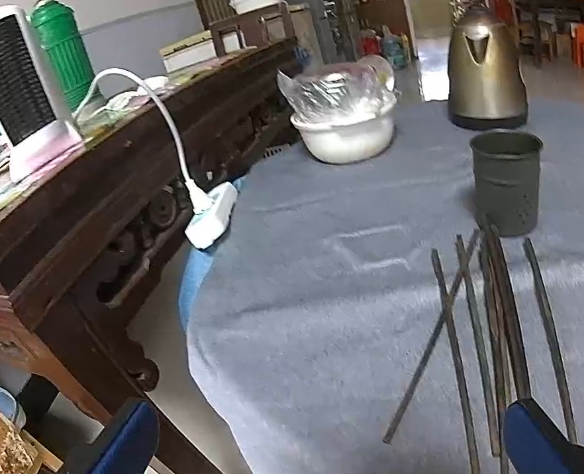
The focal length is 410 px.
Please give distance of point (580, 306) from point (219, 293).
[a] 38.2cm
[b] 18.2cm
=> [a] 38.2cm
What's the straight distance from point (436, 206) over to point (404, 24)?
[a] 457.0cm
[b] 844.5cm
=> [a] 457.0cm
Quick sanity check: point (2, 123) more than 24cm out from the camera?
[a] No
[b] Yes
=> [b] Yes
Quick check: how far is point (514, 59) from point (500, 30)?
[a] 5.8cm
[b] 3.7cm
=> [a] 5.8cm
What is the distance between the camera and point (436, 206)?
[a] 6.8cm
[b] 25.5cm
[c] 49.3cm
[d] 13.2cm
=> [c] 49.3cm
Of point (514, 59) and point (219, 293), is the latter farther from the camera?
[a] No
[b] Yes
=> [a] No
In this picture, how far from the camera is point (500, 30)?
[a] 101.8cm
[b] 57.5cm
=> [b] 57.5cm
